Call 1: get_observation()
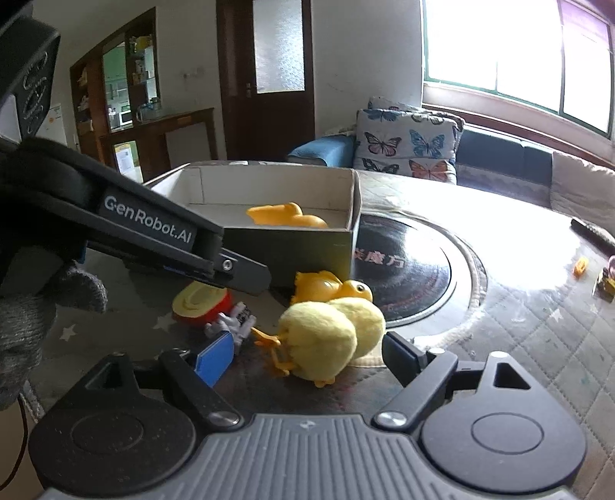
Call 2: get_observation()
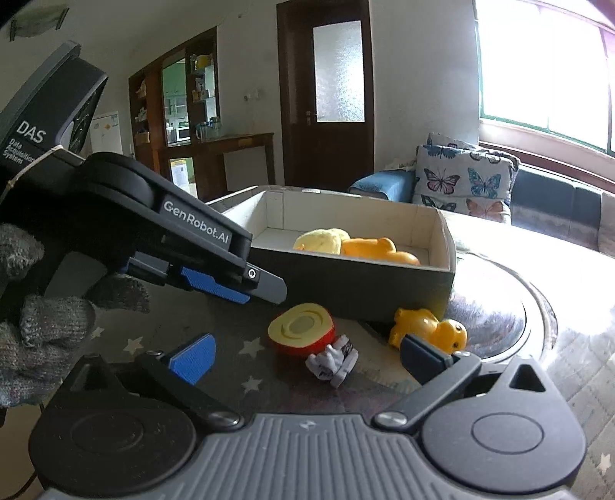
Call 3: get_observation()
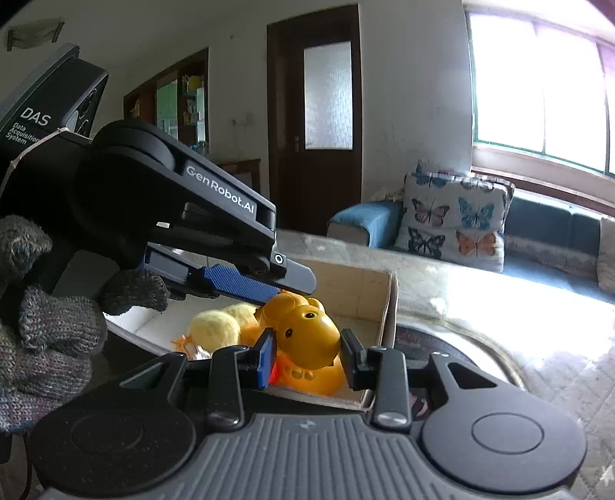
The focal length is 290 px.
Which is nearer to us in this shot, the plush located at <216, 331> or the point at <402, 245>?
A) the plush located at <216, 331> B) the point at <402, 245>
A)
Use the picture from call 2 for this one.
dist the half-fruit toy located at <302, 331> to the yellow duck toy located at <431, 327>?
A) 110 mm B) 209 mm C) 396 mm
A)
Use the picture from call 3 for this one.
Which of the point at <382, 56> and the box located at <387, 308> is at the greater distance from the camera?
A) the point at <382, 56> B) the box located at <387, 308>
A)
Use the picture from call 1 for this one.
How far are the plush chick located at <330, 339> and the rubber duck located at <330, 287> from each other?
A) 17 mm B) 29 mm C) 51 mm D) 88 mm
D)
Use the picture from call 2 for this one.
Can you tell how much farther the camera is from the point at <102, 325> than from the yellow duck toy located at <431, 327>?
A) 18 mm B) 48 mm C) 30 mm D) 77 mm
B)
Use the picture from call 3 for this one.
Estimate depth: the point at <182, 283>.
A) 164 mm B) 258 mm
A)
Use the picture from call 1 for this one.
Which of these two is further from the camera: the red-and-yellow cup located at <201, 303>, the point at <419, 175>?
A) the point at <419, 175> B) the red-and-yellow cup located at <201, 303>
A)
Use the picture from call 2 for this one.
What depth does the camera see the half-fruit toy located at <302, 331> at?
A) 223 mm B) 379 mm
A)
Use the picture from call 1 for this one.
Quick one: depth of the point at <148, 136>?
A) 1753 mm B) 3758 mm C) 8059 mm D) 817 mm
A)
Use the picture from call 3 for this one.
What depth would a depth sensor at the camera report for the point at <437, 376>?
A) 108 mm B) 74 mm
B)
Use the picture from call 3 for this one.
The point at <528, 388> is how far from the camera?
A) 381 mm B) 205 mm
B)
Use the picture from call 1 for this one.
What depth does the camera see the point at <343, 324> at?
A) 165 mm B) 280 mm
A)
